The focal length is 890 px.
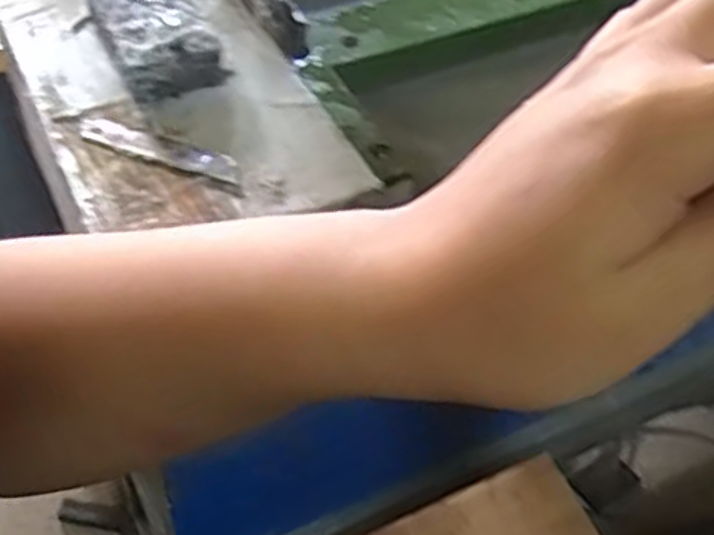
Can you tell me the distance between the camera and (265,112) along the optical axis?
1.617ft

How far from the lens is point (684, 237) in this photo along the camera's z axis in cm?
20.6

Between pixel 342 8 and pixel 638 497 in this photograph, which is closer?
pixel 342 8

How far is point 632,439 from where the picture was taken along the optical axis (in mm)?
1366

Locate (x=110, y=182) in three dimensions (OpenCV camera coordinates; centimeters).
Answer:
(-12.8, -4.4, 45.6)

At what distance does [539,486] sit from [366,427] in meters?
0.502

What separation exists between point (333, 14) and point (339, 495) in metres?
0.364

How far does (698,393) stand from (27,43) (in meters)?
1.121

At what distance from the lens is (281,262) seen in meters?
0.254

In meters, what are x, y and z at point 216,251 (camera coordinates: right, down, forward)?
(-0.042, -0.005, 0.264)

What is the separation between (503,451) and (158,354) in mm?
513

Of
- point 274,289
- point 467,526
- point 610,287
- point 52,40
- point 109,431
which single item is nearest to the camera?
point 610,287

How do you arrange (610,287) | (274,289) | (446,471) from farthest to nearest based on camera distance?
1. (446,471)
2. (274,289)
3. (610,287)

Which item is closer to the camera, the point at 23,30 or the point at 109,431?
the point at 109,431

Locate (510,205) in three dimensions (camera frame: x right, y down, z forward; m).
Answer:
(0.036, -0.014, 0.210)

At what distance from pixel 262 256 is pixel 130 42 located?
11.15 inches

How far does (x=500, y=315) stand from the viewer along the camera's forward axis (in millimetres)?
213

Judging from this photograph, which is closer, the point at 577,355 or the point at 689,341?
the point at 577,355

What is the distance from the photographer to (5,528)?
1254 millimetres

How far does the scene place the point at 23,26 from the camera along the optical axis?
55.5cm

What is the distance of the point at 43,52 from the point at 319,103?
18.7 cm

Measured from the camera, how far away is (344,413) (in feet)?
2.286

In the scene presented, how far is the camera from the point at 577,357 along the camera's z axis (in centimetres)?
21.4
